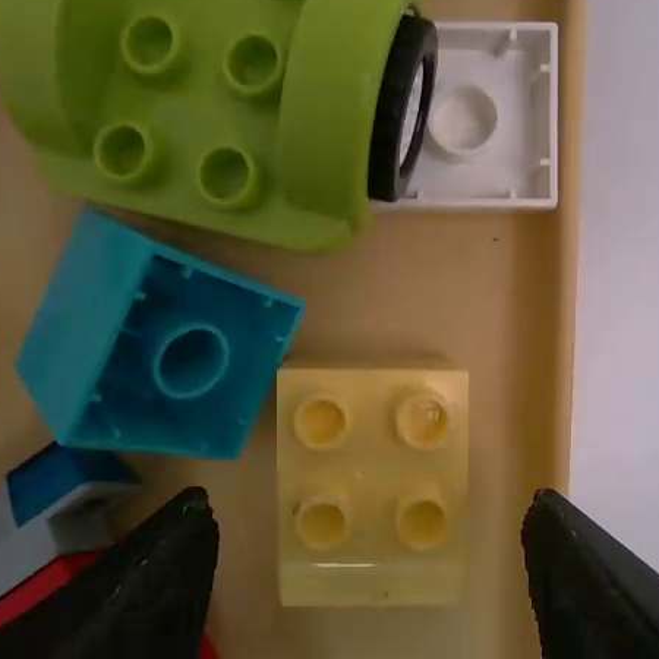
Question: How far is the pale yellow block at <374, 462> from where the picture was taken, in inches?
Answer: 3.8 in

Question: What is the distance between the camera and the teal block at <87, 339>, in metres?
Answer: 0.086 m

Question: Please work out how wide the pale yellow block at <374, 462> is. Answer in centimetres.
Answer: 3.2 cm

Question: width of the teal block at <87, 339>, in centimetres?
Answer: 4.2 cm

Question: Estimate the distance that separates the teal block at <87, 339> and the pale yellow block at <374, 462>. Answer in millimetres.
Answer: 49 mm

